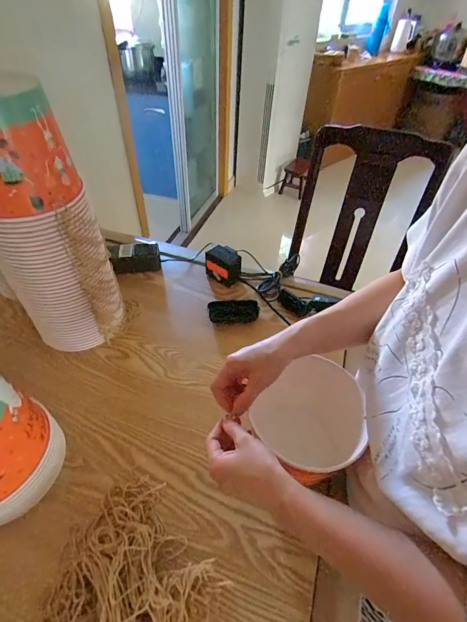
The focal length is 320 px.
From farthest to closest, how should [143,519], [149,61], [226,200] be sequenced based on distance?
[226,200] → [149,61] → [143,519]

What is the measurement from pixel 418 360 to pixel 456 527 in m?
0.133

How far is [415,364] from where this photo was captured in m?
0.310

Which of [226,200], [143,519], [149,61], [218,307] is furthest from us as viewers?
[226,200]

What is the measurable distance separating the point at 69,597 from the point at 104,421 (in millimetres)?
220

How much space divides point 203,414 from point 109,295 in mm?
276

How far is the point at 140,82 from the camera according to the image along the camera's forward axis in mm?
2183

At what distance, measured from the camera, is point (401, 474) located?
0.308 meters

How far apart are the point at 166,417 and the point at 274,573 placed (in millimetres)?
261

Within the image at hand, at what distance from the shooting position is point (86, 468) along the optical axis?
0.477 metres

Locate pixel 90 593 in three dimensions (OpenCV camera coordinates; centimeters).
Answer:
(-16.1, 31.8, 36.2)

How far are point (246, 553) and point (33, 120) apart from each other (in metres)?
0.598

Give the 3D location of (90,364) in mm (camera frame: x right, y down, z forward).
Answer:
(-262, 99, 592)

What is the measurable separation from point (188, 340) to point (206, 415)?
6.60 inches

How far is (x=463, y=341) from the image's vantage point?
0.252 meters

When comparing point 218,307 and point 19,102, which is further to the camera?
point 218,307

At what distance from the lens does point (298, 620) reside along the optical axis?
1.235 ft

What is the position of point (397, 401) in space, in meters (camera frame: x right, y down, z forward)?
(0.170, 0.095, 0.336)

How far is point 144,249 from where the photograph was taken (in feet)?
2.569

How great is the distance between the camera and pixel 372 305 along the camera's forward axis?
41.4 cm

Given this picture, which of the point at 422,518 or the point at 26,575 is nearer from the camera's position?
the point at 422,518

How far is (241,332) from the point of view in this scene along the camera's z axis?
2.205 feet

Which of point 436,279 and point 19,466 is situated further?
point 19,466
